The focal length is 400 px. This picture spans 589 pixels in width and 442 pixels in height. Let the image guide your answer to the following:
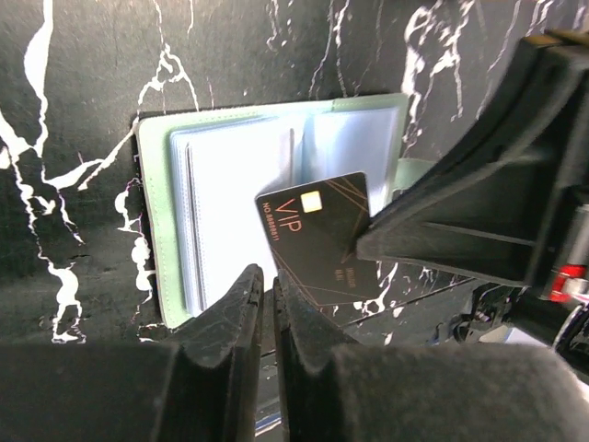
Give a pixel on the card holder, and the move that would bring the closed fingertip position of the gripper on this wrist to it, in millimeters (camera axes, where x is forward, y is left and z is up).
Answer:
(212, 203), offset (27, 26, 27)

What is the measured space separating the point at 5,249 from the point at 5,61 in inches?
2.69

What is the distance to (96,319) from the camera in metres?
0.179

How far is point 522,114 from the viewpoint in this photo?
0.159 metres

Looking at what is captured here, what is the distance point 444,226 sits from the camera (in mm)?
189

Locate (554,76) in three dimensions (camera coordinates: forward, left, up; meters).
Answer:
(0.146, -0.092, 0.051)

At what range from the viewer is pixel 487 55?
0.921 feet

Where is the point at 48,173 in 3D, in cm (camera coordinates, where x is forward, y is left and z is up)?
(14.5, 9.3, 1.8)

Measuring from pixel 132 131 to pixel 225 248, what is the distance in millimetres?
67

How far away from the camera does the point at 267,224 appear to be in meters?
0.199

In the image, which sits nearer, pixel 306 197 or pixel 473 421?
pixel 473 421

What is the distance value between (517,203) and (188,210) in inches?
5.71

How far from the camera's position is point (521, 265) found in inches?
7.33

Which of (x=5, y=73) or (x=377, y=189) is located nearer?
(x=5, y=73)

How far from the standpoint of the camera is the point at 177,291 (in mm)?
190

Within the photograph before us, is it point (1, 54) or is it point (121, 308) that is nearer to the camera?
point (1, 54)

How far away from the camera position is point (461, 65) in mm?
268

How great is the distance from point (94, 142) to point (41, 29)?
0.041m

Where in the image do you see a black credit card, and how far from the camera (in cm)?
[317,240], 21.0 cm
